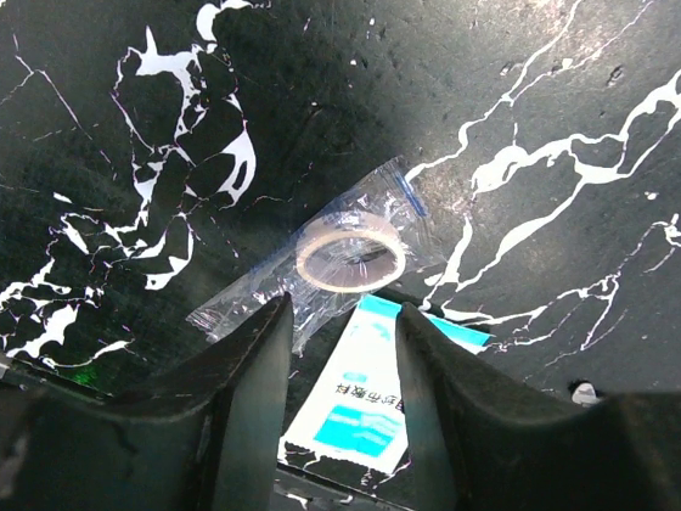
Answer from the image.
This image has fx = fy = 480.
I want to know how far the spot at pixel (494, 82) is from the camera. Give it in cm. 14.6
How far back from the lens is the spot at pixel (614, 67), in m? 0.143
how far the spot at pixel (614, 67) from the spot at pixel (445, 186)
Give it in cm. 6.3
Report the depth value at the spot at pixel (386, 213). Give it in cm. 15.9
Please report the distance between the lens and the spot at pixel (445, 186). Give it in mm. 165
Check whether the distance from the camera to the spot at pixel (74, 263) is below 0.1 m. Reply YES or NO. NO
